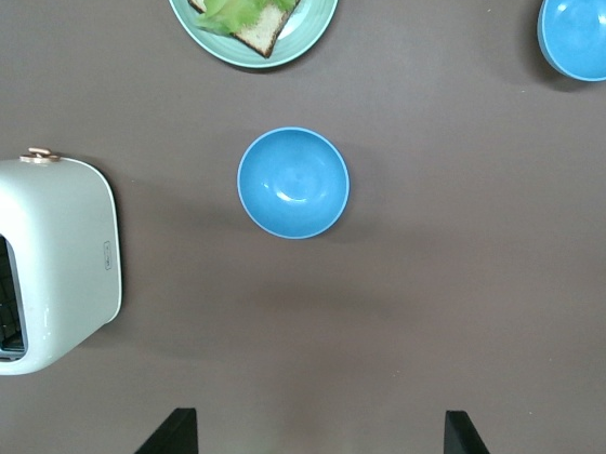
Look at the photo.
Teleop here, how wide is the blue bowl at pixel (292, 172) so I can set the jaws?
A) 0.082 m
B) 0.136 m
B
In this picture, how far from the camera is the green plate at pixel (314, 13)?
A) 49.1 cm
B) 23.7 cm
A
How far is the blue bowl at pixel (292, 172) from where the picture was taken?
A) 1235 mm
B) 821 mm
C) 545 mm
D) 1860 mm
C
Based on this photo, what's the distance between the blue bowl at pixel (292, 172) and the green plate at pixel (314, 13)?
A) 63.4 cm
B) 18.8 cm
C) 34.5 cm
B
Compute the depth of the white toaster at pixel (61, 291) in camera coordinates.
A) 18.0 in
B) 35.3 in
A
